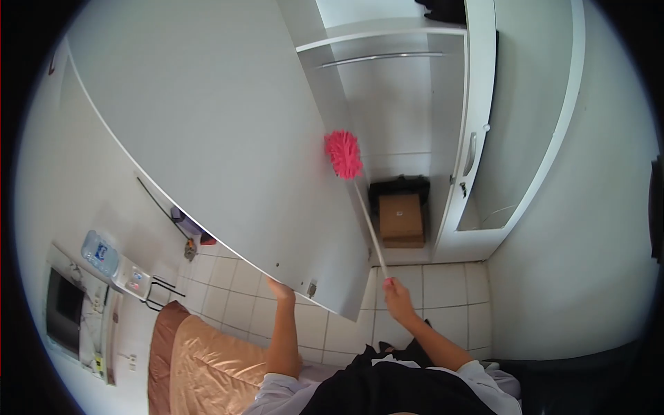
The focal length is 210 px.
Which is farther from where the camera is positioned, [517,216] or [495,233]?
[495,233]

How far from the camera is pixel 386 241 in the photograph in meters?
1.280

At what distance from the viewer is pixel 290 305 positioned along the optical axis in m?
0.436

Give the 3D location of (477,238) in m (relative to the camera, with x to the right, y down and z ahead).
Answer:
(0.702, 0.149, 0.911)

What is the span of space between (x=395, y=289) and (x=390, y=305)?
34 mm

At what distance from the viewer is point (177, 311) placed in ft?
3.132

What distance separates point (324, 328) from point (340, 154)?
117.4cm

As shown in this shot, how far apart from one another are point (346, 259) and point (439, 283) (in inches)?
29.46

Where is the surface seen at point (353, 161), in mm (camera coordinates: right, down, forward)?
(32, -119, 517)

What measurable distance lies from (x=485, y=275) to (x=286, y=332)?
52.81 inches

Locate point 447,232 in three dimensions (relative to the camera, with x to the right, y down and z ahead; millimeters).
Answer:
(502, 111, 903)

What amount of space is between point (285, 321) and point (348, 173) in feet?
1.235

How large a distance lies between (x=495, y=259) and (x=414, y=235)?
557 millimetres

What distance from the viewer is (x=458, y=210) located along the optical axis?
0.747m

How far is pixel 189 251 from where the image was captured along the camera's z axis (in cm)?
198.3

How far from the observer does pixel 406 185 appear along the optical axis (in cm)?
123.7

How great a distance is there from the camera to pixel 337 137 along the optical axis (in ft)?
1.749

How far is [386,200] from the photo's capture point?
1293mm

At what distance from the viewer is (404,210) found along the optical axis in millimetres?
1242
